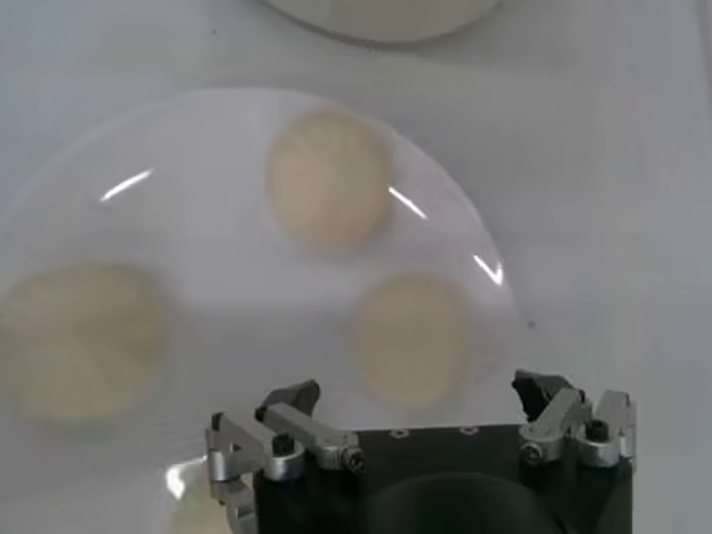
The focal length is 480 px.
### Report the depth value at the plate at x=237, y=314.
11.5 in

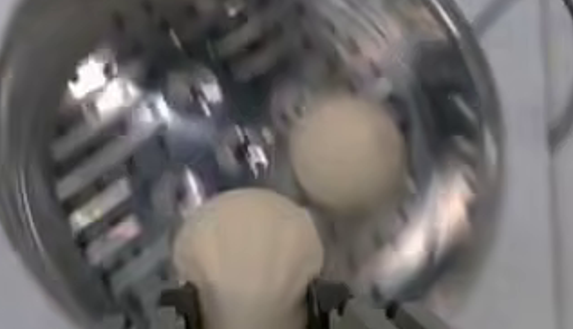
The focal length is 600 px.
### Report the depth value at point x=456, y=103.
14.9 in

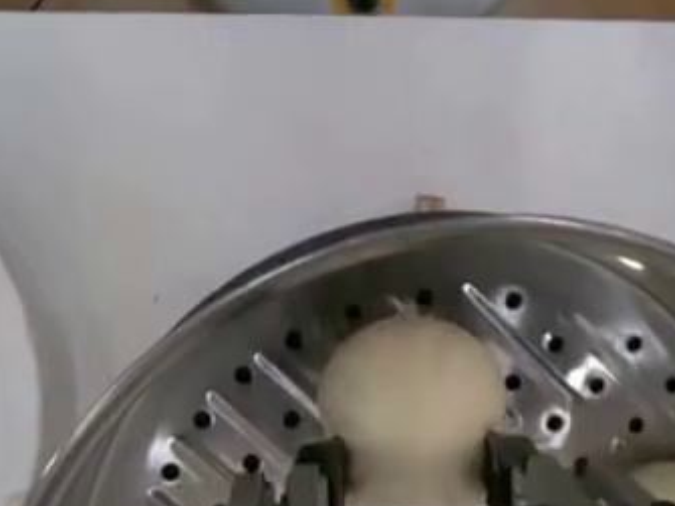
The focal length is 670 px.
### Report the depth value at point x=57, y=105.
15.1 in

